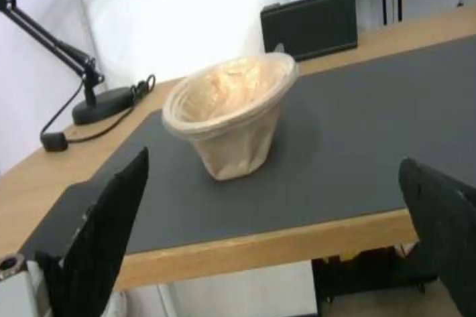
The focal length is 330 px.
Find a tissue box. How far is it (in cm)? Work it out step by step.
Position in the image: (316, 26)
Edge pixels: (263, 38), (355, 15)
Apparent size = sqrt((355 - 263)^2 + (38 - 15)^2) = 95 px
Real size: about 19.0 cm
Distance from the camera = focal length * real size / apparent size = 330 * 19.0 / 95 = 66.0 cm
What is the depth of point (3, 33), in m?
0.89
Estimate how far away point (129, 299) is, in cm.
117.5
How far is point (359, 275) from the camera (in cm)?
123.6
